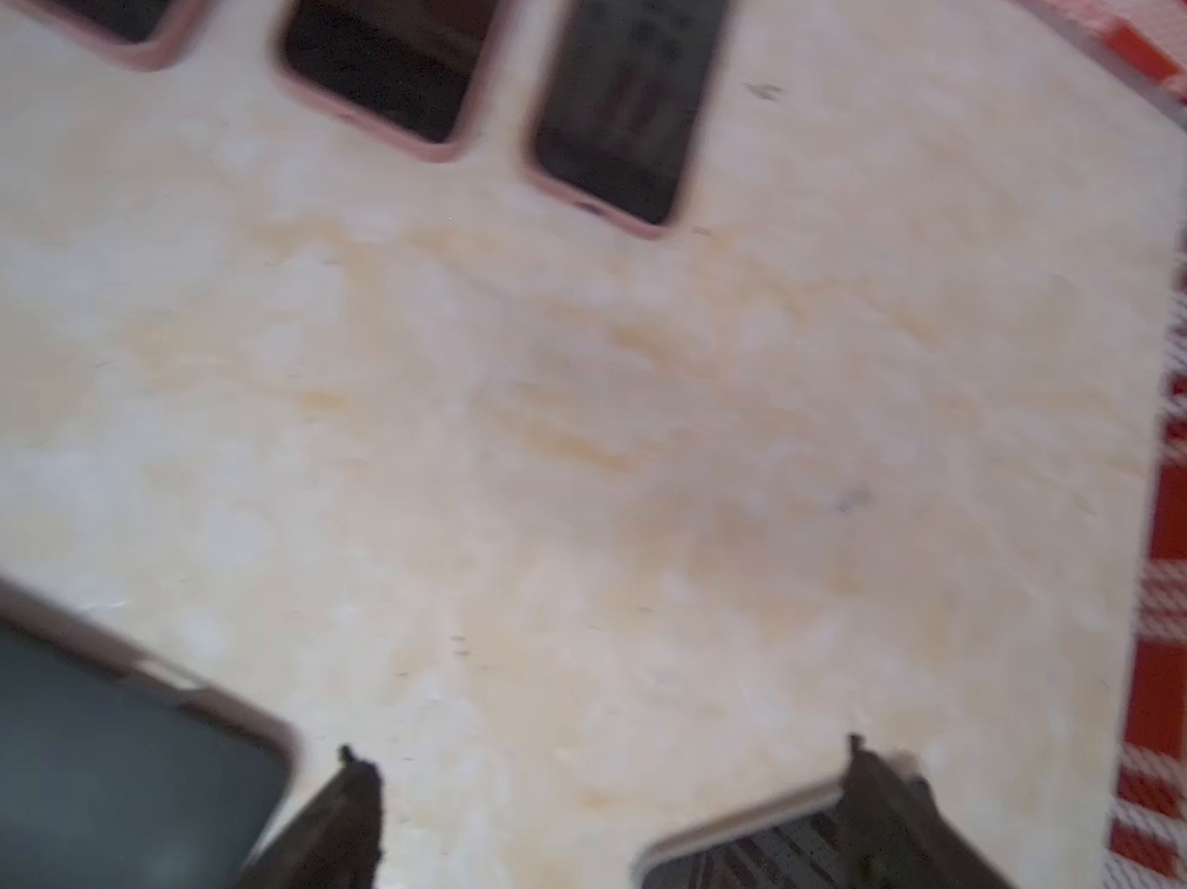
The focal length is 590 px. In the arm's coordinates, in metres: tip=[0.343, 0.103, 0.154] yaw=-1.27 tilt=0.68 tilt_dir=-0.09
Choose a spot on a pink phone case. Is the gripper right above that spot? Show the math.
Pink phone case: pixel (147, 56)
Spot straight below the gripper: (496, 669)
Offset right in the image: about -0.127 m
Offset up in the image: about 0.201 m
Image right, in the arm's axes = (cos(yaw), sin(yaw)) = (cos(-1.27), sin(-1.27)) = (0.296, -0.955)
Image up, in the arm's axes = (-sin(yaw), cos(yaw)) = (0.955, 0.296)
Move = offset right * image right + offset up * image up = -0.127 * (0.296, -0.955) + 0.201 * (0.955, 0.296) = (0.154, 0.181) m
New position = tip + move = (0.343, 0.103) + (0.154, 0.181) = (0.497, 0.284) m
Distance to move = sqrt(0.154^2 + 0.181^2) = 0.238 m
Lined up (within 0.02 m)? 0.238 >= 0.02, so no
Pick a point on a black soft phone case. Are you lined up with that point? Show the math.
Black soft phone case: pixel (13, 788)
Spot straight below the gripper: (496, 669)
Offset right in the image: about -0.147 m
Offset up in the image: about -0.026 m
Image right, in the arm's axes = (cos(yaw), sin(yaw)) = (cos(-1.27), sin(-1.27)) = (0.296, -0.955)
Image up, in the arm's axes = (-sin(yaw), cos(yaw)) = (0.955, 0.296)
Move = offset right * image right + offset up * image up = -0.147 * (0.296, -0.955) + (-0.026) * (0.955, 0.296) = (-0.068, 0.133) m
New position = tip + move = (0.343, 0.103) + (-0.068, 0.133) = (0.275, 0.236) m
Distance to move = sqrt((-0.068)^2 + 0.133^2) = 0.149 m
Lined up (within 0.02 m)? 0.149 >= 0.02, so no
